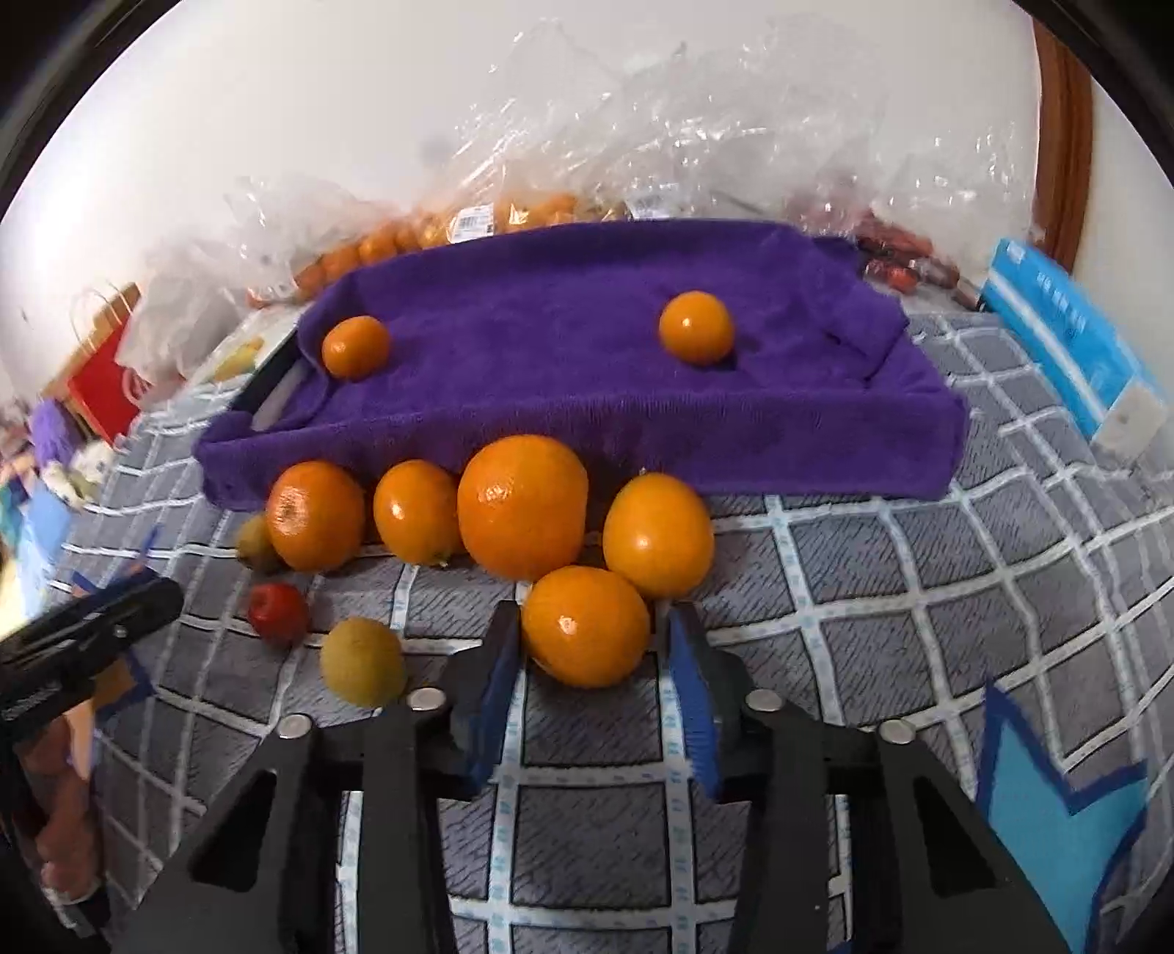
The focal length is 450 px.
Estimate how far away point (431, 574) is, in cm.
14.5
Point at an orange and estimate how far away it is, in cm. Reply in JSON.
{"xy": [523, 488], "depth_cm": 12.0}
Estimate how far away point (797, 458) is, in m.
0.138
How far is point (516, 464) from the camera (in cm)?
12.2
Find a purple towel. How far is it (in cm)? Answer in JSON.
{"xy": [532, 332], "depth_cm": 23.2}
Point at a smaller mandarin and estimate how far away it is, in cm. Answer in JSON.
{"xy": [695, 323], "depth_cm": 18.0}
